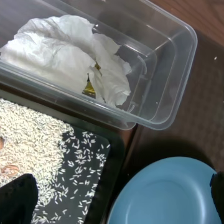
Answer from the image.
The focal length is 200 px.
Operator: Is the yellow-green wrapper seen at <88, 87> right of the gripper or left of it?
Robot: left
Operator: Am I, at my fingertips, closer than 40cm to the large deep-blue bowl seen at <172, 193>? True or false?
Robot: true
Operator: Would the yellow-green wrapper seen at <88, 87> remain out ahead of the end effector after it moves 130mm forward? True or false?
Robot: true
